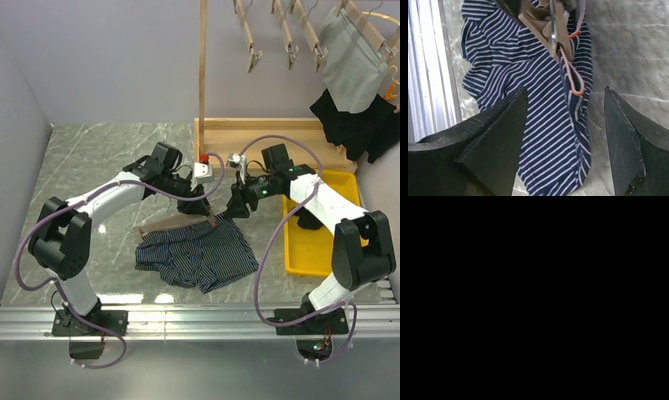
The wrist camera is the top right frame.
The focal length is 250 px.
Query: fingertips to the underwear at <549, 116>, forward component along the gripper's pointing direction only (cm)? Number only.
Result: 6.0
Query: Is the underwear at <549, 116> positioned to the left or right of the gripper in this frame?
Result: left
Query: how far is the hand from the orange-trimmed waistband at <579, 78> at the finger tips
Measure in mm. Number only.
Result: 16
